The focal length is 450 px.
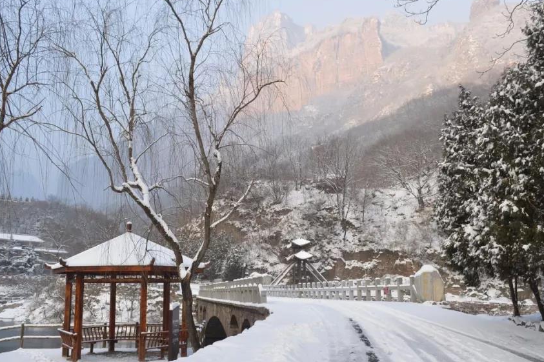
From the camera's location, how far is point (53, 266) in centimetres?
1515

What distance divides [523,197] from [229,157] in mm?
7477

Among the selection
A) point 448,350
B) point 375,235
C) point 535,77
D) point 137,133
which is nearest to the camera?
point 448,350

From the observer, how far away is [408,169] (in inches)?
2715

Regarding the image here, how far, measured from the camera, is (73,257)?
50.8ft

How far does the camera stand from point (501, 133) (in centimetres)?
1111

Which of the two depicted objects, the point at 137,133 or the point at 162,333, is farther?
the point at 162,333

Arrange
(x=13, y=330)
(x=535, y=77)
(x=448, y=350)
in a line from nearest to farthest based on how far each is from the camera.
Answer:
(x=448, y=350)
(x=535, y=77)
(x=13, y=330)

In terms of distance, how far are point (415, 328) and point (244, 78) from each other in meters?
8.11

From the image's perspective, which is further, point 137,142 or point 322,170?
point 322,170

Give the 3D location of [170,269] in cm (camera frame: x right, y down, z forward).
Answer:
(-340, 295, 1477)

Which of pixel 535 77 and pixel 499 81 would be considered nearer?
pixel 535 77

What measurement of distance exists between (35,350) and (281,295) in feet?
75.6

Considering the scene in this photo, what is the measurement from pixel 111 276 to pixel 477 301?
21.9m

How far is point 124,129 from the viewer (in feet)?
40.2

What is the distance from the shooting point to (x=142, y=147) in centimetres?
1193

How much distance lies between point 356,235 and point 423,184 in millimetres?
12803

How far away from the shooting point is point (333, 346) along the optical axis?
869cm

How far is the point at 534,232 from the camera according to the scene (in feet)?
31.2

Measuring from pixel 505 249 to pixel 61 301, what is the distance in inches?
1605

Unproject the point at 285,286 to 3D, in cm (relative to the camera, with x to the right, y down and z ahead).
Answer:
(125, 985, 4177)

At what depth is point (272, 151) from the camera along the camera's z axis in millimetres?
12497

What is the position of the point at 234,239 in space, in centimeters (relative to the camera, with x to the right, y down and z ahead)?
(-476, 744, 5647)
